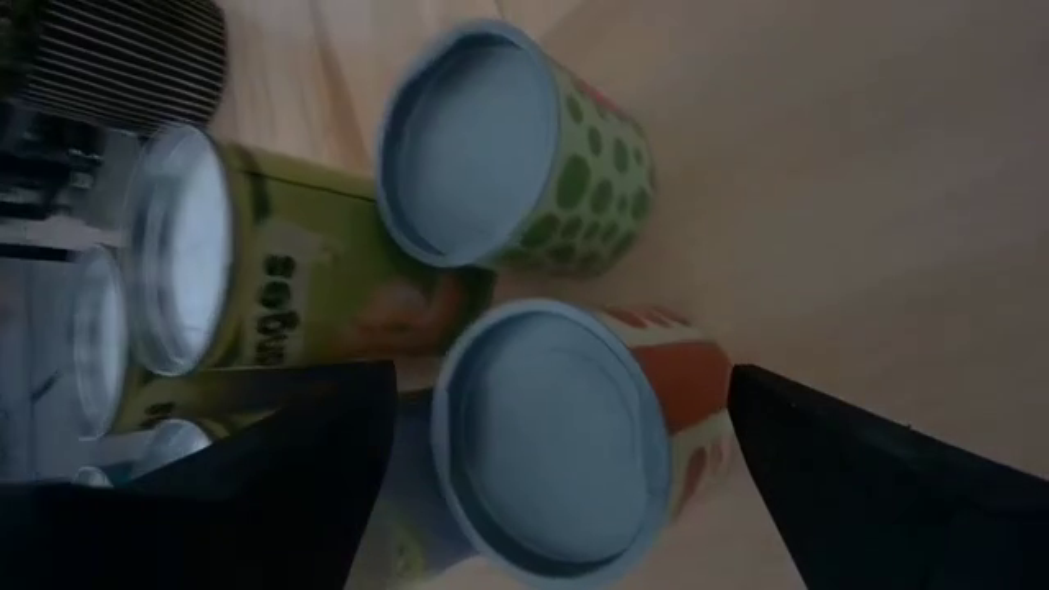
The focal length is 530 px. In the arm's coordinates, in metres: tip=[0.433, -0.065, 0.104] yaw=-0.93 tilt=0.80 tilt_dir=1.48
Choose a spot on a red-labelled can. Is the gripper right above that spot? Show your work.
Red-labelled can: pixel (549, 436)
Spot straight below the gripper: (604, 392)
Offset right in the picture ≈ -0.016 m
Offset up in the picture ≈ -0.010 m
Picture right, in the arm's axes = (cos(yaw), sin(yaw)) = (cos(-0.93), sin(-0.93)) = (0.598, -0.802)
Picture up, in the arm's axes = (-sin(yaw), cos(yaw)) = (0.802, 0.598)
Move = offset right × picture right + offset up × picture up = -0.016 × (0.598, -0.802) + (-0.010) × (0.802, 0.598) = (-0.018, 0.007) m
Goal = tip + move = (0.433, -0.065) + (-0.018, 0.007) = (0.415, -0.058) m
Length of the move = √((-0.018)² + 0.007²) = 0.019 m
Lined up (within 0.02 m)? 0.019 < 0.02, so yes
